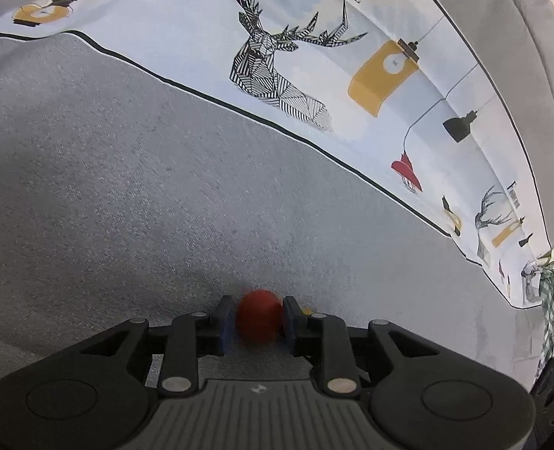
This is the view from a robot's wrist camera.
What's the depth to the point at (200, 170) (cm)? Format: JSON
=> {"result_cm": 18.1}
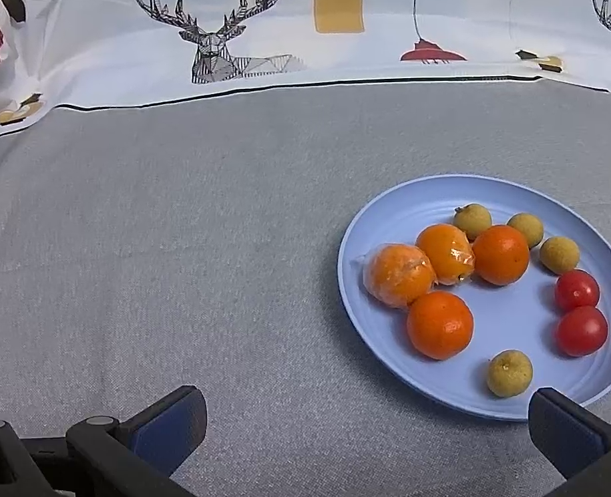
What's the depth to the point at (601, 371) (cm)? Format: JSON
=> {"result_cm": 25.0}
